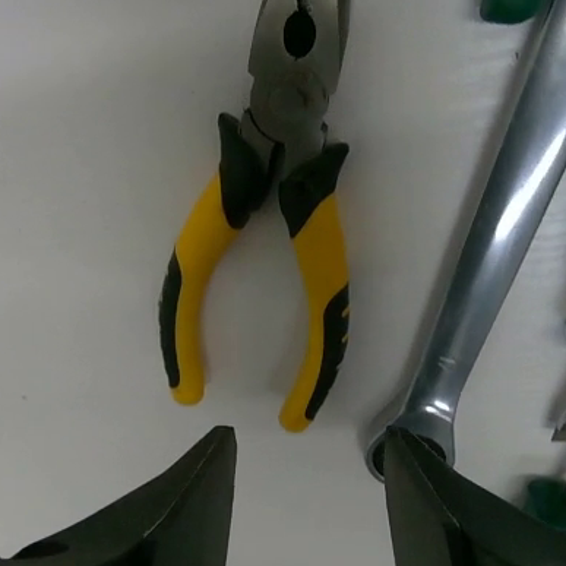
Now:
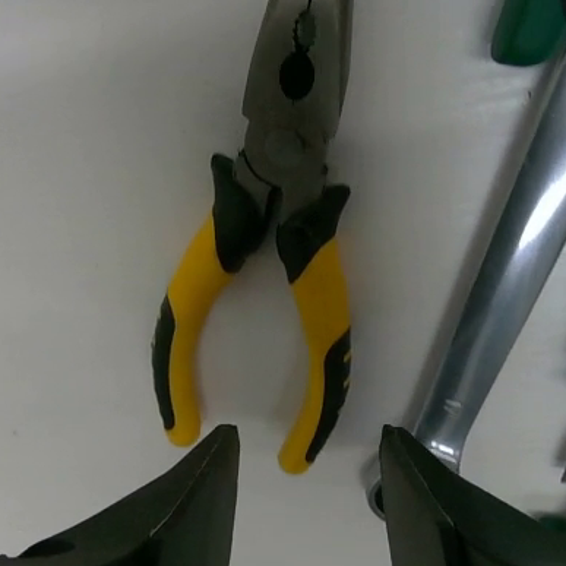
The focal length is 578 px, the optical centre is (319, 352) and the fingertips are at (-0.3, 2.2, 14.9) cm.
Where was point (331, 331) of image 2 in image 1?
[330, 285]
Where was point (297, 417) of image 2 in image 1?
[298, 373]
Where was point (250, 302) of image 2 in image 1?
[253, 259]
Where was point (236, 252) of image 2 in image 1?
[241, 208]
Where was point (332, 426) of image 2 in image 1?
[332, 381]
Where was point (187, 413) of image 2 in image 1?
[192, 373]
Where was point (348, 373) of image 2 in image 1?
[346, 329]
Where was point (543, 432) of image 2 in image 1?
[534, 392]
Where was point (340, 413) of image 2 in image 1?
[339, 368]
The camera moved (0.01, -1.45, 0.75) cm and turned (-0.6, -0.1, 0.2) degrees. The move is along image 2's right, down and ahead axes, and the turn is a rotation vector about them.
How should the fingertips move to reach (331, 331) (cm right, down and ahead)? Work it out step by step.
In image 1: (330, 285)
Lens distortion: small
Without the rotation = (330, 285) rotated by (0.6, 0.1, -0.2) degrees = (331, 279)
Parallax in y = 279 - 331 = -52 px
Pixels from centre = 279 - 352 = -73 px
Depth = (focal length * move down - pixels from centre * move ahead) / parallax = (578 * (-1.45) - (-73) * 0.75) / (-52) = (-838.1 - (-54.75)) / (-52) = -783.35 / (-52) = 15.1 cm
Right of the camera = (x - centre x) * depth / focal length = (331 - 319) * 15.1 / 578 = 0.3 cm
Down from the camera = (y - centre y) * depth / focal length = (331 - 352) * 15.1 / 578 = -0.5 cm
From the fingertips = (right, down, depth) - fingertips = (0.3, -0.5, 15.1) - (-0.3, 2.2, 14.9) = (0.6, -2.7, 0.2) cm
Between the fingers? no
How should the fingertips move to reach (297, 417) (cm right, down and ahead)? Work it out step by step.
In image 1: (298, 373)
Lens distortion: small
Without the rotation = (298, 373) rotated by (0.6, 0.1, -0.2) degrees = (299, 367)
Parallax in y = 367 - 417 = -50 px
Pixels from centre = 367 - 352 = 15 px
Depth = (focal length * move down - pixels from centre * move ahead) / parallax = (578 * (-1.45) - 15 * 0.75) / (-50) = (-838.1 - 11.25) / (-50) = -849.35 / (-50) = 17.0 cm
Right of the camera = (x - centre x) * depth / focal length = (297 - 319) * 17.0 / 578 = -0.6 cm
Down from the camera = (y - centre y) * depth / focal length = (417 - 352) * 17.0 / 578 = 1.9 cm
From the fingertips = (right, down, depth) - fingertips = (-0.6, 1.9, 17.0) - (-0.3, 2.2, 14.9) = (-0.3, -0.3, 2.1) cm
Between the fingers? no
